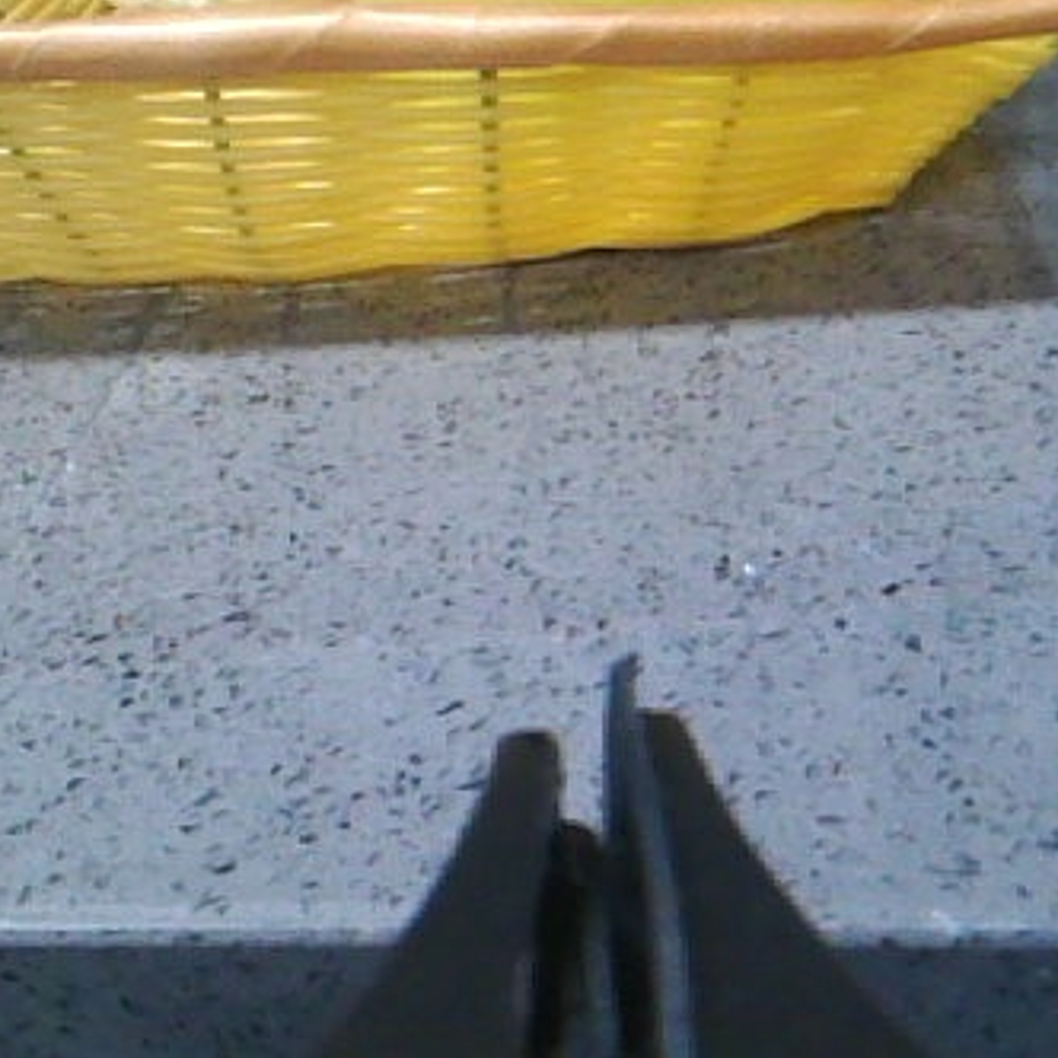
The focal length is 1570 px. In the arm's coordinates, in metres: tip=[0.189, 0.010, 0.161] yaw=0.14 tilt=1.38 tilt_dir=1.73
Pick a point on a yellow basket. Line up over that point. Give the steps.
Yellow basket: at (358, 135)
Going straight down, the gripper lands: below the picture
Offset right in the picture ≈ -0.042 m
Offset up in the picture ≈ 0.181 m
Picture right, in the arm's axes = (cos(yaw), sin(yaw)) = (cos(0.14), sin(0.14)) = (0.990, 0.140)
Picture up, in the arm's axes = (-sin(yaw), cos(yaw)) = (-0.140, 0.990)
Move = offset right × picture right + offset up × picture up = -0.042 × (0.990, 0.140) + 0.181 × (-0.140, 0.990) = (-0.067, 0.173) m
New position = tip + move = (0.189, 0.010) + (-0.067, 0.173) = (0.122, 0.183) m
Distance to move = √((-0.067)² + 0.173²) = 0.186 m
Lined up before moving (within 0.02 m)? 0.186 ≥ 0.02, so no
